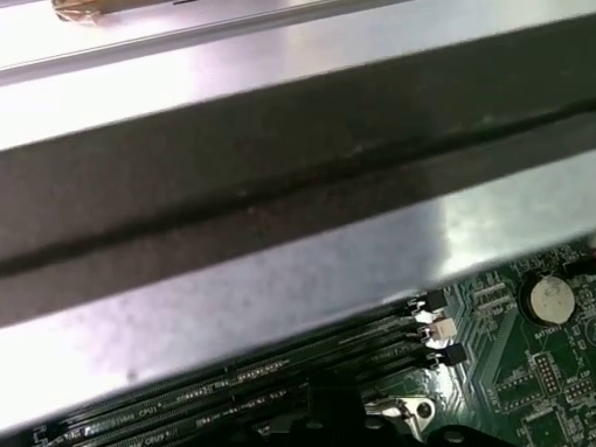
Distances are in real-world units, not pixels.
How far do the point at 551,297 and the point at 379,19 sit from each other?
0.509 feet

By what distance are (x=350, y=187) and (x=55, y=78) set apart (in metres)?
0.215

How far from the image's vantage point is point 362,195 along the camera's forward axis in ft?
0.114

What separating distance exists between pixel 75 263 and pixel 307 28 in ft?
0.725

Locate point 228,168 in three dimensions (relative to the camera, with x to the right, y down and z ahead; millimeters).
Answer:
(-5, -4, 33)

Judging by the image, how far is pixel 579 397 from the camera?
188mm

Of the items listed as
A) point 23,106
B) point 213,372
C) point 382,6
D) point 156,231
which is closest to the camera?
point 156,231

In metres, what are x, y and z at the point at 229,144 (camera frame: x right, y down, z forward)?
(-0.005, -0.006, 0.033)

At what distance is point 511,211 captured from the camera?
1.46 inches

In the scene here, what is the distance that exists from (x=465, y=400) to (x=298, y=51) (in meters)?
0.172

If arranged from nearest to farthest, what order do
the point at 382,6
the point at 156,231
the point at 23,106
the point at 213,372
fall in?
the point at 156,231, the point at 213,372, the point at 23,106, the point at 382,6

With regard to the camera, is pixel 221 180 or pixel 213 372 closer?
pixel 221 180

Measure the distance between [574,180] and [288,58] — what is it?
0.661 feet

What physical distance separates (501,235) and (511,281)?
0.576ft

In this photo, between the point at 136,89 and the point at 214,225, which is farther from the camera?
the point at 136,89

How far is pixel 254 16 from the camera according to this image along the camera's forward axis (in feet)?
0.737

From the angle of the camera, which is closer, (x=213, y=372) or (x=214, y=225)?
(x=214, y=225)

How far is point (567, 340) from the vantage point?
192 millimetres

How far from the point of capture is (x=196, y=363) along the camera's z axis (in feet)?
0.104

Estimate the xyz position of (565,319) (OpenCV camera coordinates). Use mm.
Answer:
(109, 39, 187)

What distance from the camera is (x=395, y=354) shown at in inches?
7.09

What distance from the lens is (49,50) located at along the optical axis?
8.18 inches

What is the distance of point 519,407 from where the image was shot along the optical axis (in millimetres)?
184
